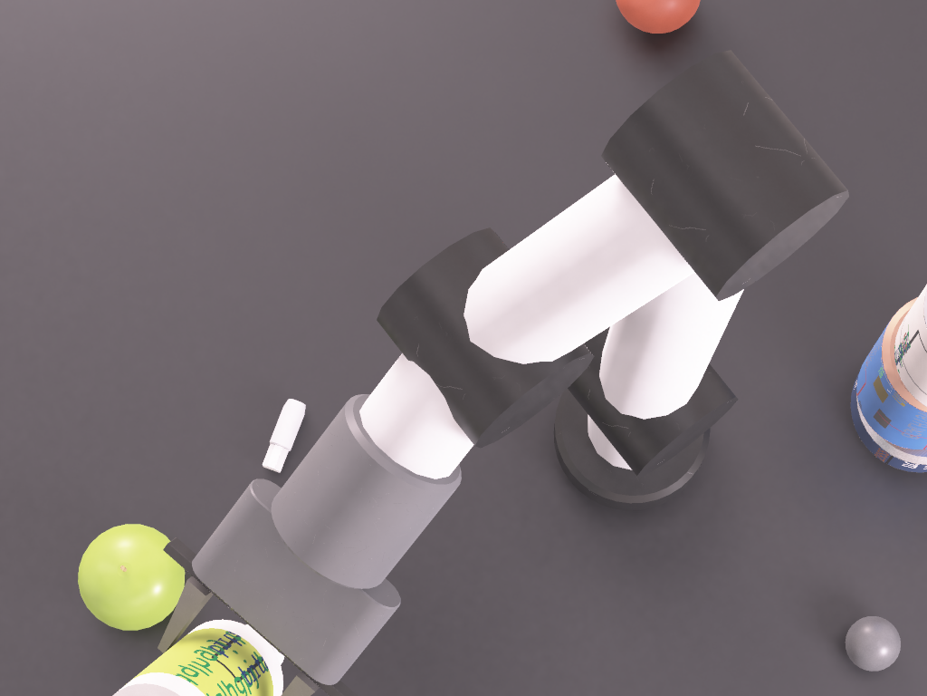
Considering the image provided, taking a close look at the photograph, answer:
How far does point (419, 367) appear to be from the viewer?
1234mm

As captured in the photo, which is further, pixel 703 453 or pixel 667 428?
pixel 703 453

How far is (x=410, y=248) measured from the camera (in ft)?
5.361

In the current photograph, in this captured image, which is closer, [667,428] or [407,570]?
[667,428]

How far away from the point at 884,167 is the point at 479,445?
513mm

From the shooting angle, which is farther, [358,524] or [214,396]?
[214,396]

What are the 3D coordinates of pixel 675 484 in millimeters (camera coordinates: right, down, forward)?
(131, 84, 1562)

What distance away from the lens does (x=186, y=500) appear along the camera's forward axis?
62.87 inches

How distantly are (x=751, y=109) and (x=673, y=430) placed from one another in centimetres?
37.2

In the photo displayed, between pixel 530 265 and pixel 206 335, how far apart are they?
1.629 feet

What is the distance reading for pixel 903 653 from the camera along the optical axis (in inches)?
61.84

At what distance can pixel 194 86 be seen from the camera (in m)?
1.661

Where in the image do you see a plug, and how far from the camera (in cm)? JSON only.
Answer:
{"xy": [284, 434], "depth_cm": 159.1}

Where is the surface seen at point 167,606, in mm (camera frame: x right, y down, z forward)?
(-180, 158, 1541)

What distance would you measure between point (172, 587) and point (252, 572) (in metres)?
0.244

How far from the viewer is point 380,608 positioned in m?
1.289

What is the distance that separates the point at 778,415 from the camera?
63.24 inches

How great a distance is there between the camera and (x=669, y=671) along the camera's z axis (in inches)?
61.78

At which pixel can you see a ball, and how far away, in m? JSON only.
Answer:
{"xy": [873, 643], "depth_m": 1.539}
